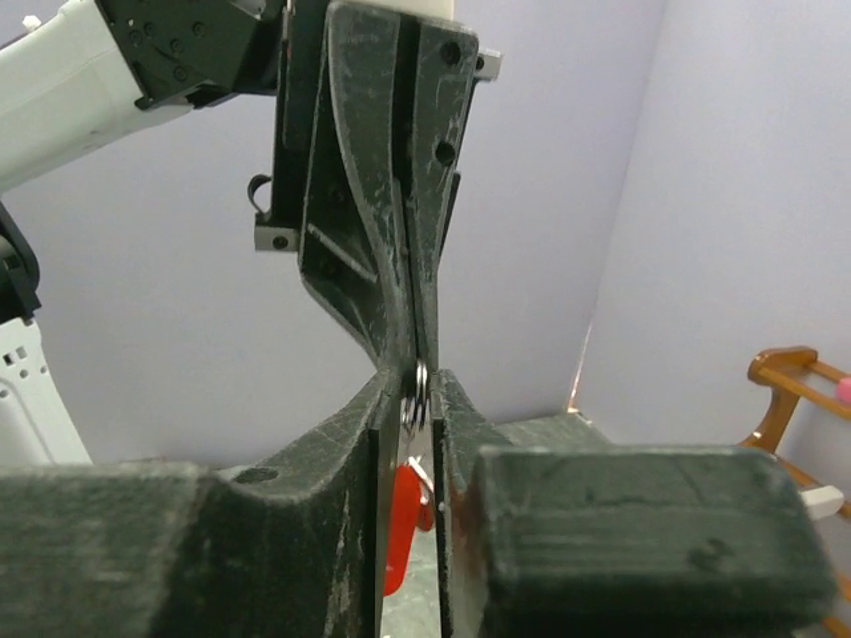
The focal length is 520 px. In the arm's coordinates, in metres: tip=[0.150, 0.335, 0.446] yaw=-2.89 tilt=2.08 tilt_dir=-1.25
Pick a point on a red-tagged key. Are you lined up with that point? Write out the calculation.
Red-tagged key: pixel (406, 488)
Spot straight below the gripper: (419, 413)
Error right in the picture ≈ -0.001 m
Error up in the picture ≈ -0.015 m
Picture right, in the arm's axes = (cos(yaw), sin(yaw)) = (cos(-2.89), sin(-2.89)) = (-0.969, -0.249)
Picture up, in the arm's axes = (-sin(yaw), cos(yaw)) = (0.249, -0.969)
Move = error right × picture right + error up × picture up = -0.001 × (-0.969, -0.249) + (-0.015) × (0.249, -0.969) = (-0.003, 0.015) m
Goal = tip + move = (0.150, 0.335) + (-0.003, 0.015) = (0.147, 0.350) m
Length of the move = √((-0.003)² + 0.015²) = 0.015 m
Lined up (within 0.02 m)? 0.015 < 0.02, so yes
